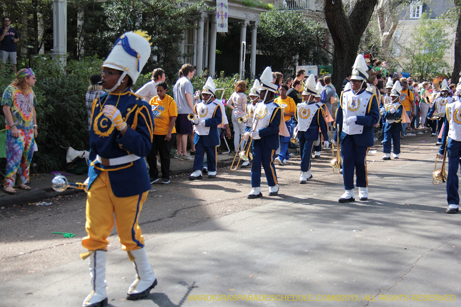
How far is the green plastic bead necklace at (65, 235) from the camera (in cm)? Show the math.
Edge pixels: (52, 233), (75, 234)
Real size ~ 28.5 cm
Apparent size = sqrt((75 - 52)**2 + (234 - 233)**2) = 23 px
Focal length ~ 450 px
Depth = focal length * real size / apparent size = 450 * 28.5 / 23 = 557.6 cm
